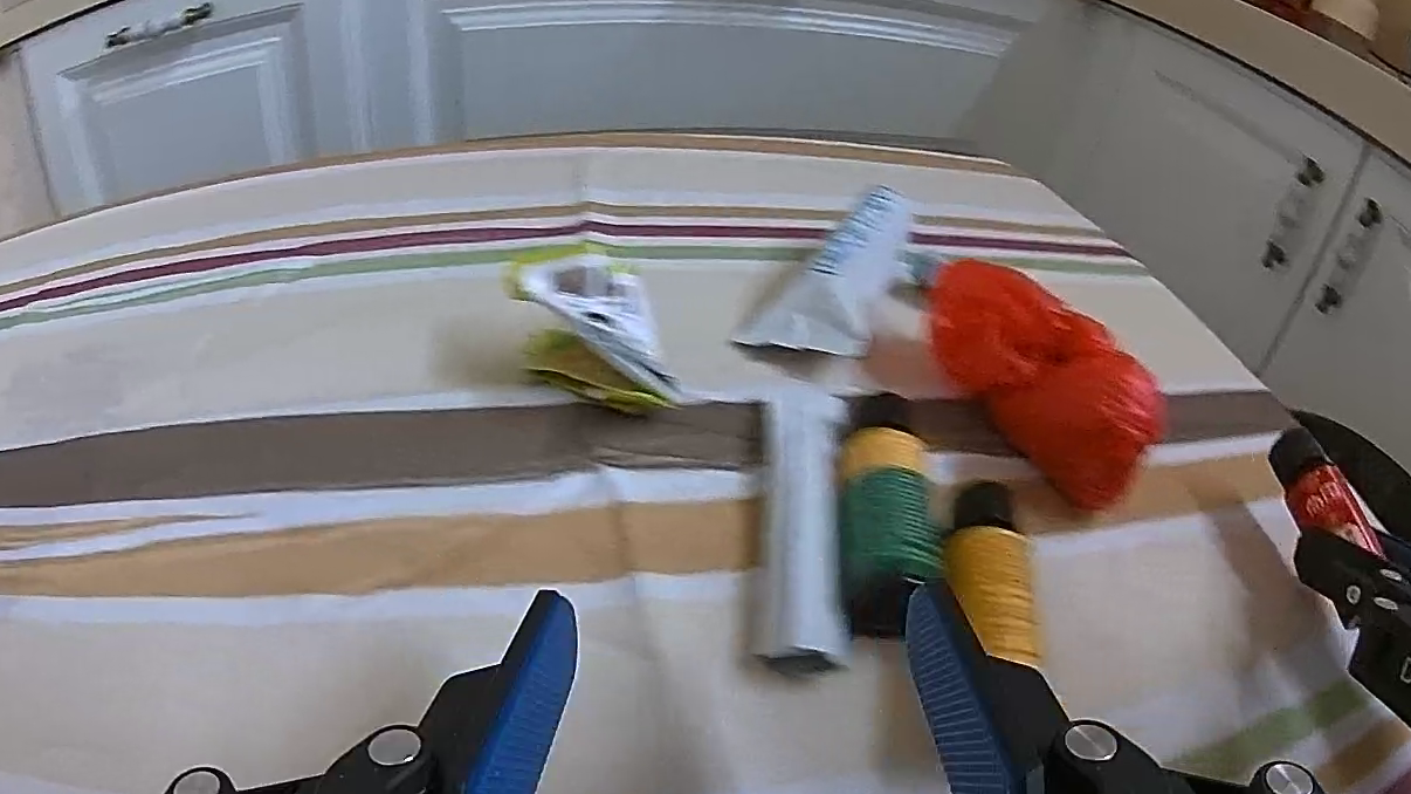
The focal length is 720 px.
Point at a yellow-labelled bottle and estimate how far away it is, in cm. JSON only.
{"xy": [995, 577], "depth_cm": 15.4}
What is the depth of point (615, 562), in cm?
17.2
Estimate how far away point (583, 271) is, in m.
0.209
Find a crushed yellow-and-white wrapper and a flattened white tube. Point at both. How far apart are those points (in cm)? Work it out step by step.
Crushed yellow-and-white wrapper: pixel (603, 332), depth: about 19.7 cm
Flattened white tube: pixel (837, 285), depth: about 24.3 cm
Offset in the image plane: about 7.5 cm
Depth offset = 24.3 - 19.7 = 4.6 cm
Straight-line distance = sqrt(offset in the image plane^2 + depth offset^2) = sqrt(7.5^2 + 4.6^2) = 8.8 cm
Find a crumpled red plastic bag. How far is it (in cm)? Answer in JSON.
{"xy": [1047, 378], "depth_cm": 19.9}
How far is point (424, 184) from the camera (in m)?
0.324
